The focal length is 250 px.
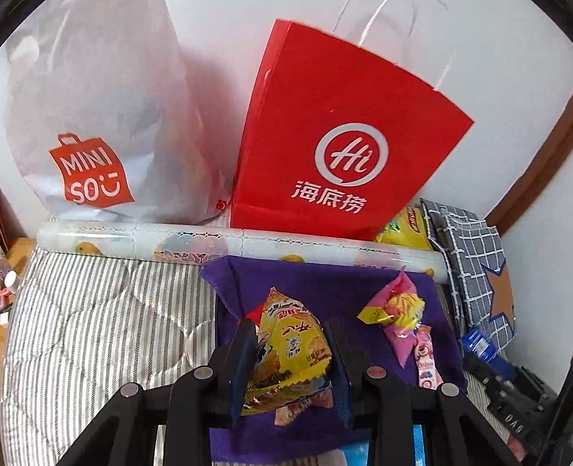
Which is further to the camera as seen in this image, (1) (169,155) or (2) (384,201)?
(2) (384,201)

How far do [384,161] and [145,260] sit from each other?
1.012 ft

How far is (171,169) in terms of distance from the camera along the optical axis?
0.742 ft

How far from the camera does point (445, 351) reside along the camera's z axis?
28.5 cm

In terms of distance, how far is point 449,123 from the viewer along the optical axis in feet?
0.72

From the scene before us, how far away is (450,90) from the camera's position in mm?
299

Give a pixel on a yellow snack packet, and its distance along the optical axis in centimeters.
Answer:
(289,346), 9.6 centimeters

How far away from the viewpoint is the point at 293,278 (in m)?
0.30

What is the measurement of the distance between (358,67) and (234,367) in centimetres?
24.2

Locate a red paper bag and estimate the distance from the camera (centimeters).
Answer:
(334, 142), 25.2 centimeters

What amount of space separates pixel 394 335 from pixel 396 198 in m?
0.18

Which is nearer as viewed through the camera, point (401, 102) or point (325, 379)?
point (325, 379)

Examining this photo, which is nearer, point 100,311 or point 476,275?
point 100,311

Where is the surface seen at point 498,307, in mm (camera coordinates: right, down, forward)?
(469, 146, 384)

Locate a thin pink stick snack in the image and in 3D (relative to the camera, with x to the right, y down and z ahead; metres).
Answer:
[425,358], at (0.189, 0.163, 0.268)

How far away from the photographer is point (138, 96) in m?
0.15

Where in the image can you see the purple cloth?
(334, 289)

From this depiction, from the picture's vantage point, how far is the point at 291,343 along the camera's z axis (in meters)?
0.10

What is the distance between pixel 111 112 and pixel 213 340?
239 mm

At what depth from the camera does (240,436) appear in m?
0.16

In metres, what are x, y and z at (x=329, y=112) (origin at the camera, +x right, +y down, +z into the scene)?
(0.041, -0.120, 0.224)

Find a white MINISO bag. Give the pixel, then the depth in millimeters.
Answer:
(102,114), 146 millimeters
